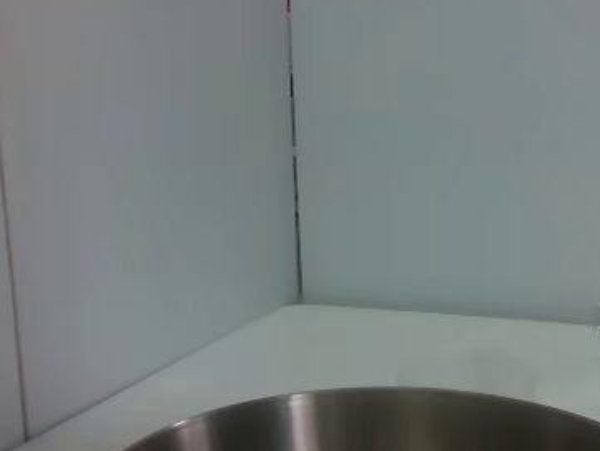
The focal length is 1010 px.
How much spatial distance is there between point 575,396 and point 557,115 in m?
0.271

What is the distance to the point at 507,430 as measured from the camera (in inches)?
16.83

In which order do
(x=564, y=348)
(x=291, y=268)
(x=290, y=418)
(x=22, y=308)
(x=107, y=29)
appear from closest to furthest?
(x=290, y=418) < (x=22, y=308) < (x=107, y=29) < (x=564, y=348) < (x=291, y=268)

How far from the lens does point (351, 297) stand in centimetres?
98.1

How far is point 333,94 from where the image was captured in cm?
95.1

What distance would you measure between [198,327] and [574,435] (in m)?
0.474

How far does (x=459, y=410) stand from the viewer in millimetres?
440

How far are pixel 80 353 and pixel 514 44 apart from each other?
44.5cm

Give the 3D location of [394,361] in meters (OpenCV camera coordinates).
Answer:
(0.074, 0.107, 0.789)

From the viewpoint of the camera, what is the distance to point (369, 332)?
879 millimetres

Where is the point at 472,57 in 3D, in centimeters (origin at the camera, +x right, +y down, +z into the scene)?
(15.0, -14.6, 88.7)

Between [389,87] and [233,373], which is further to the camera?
[389,87]

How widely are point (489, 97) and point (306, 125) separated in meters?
0.179

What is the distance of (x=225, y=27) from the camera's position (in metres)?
0.854

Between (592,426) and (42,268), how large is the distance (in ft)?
1.280

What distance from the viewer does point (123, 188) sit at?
0.738 meters

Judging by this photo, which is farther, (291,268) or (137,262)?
(291,268)

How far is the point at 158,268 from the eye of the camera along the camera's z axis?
2.567 feet

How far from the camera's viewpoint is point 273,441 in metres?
0.443

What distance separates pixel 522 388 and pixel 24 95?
1.285ft

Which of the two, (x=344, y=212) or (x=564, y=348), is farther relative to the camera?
(x=344, y=212)

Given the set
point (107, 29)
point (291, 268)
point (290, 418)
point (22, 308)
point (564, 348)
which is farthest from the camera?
point (291, 268)

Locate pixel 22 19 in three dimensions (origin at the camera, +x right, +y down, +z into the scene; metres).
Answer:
(-0.173, -0.129, 0.636)
